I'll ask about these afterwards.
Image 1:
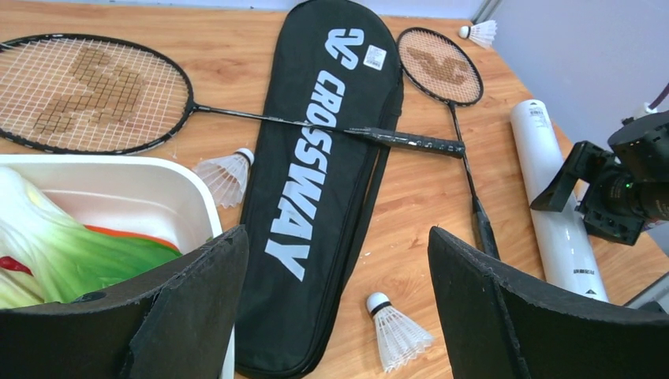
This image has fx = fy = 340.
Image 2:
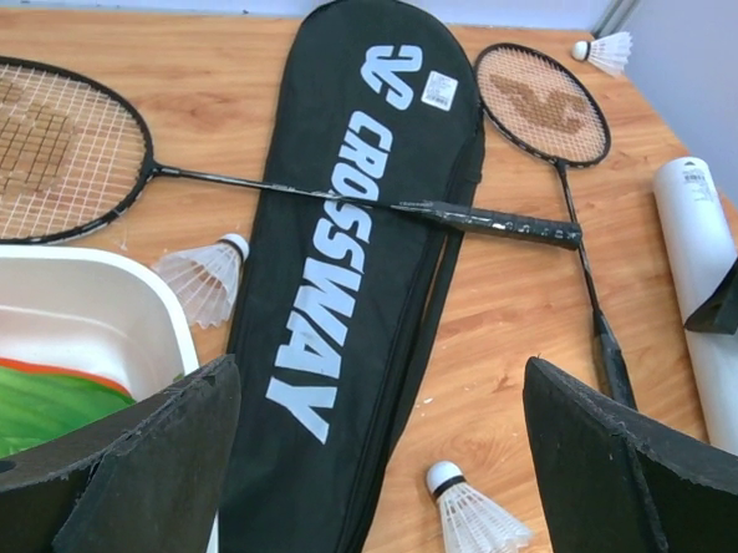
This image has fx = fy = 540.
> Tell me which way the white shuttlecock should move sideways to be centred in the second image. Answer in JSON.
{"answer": "right"}
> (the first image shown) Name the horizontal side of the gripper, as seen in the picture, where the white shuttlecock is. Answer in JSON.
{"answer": "left"}
